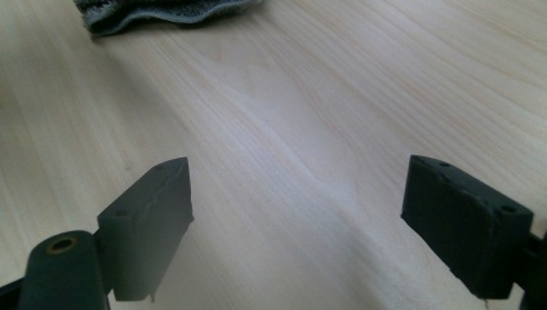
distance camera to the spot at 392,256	0.133 m
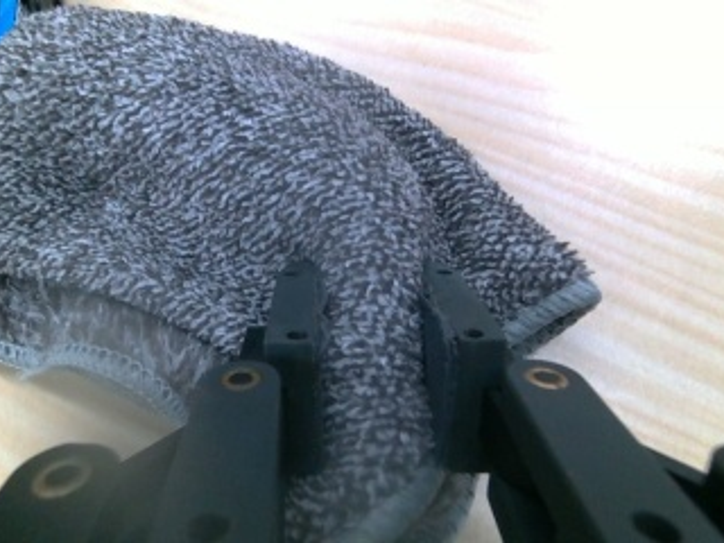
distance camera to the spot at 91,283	0.090 m
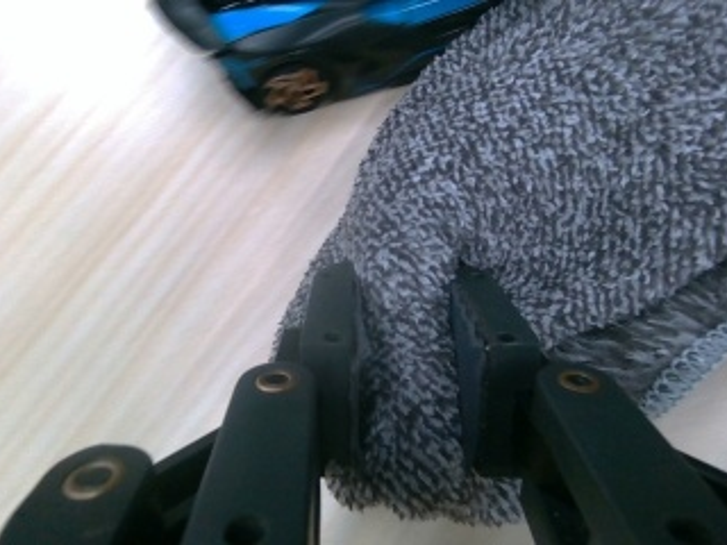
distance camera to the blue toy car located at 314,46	0.130 m
